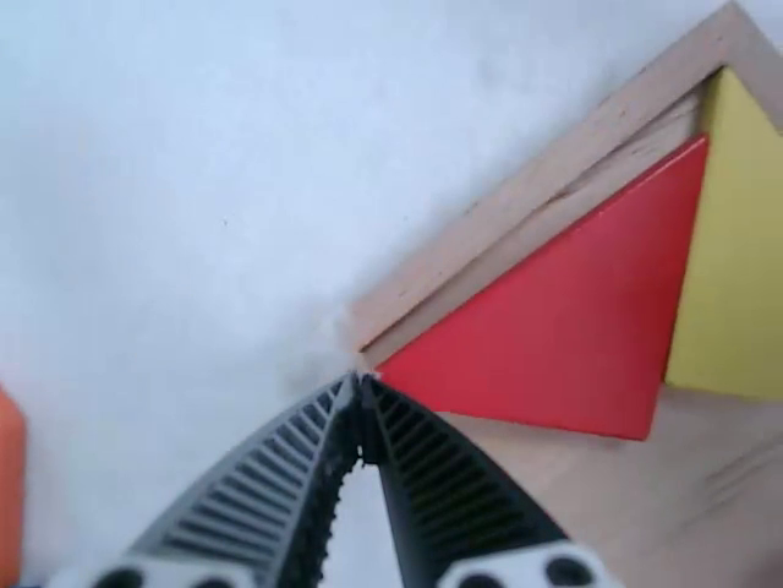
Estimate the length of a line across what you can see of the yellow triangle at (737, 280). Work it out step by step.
Physical span ~ 6.4 cm
Edge pixels: (723, 392), (760, 106)
Span in the image = sqrt((760 - 723)**2 + (392 - 106)**2) = 288 px
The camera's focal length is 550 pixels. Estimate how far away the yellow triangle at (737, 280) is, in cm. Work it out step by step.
Distance = focal length * physical span / span in the image = 550 * 6.4 / 288 = 12.2 cm
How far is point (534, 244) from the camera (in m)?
0.13
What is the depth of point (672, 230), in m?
0.12
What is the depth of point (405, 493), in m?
0.09
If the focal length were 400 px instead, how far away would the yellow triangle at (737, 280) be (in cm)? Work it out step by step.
Distance = focal length * physical span / span in the image = 400 * 6.4 / 288 = 8.9 cm
